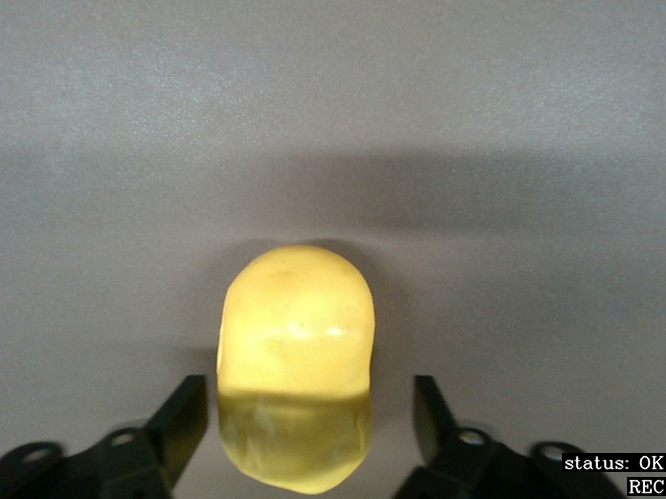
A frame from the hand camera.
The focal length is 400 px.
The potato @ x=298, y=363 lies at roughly 127 millimetres from the camera.
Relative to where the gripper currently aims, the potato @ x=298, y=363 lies 2 millimetres left and 31 millimetres up.
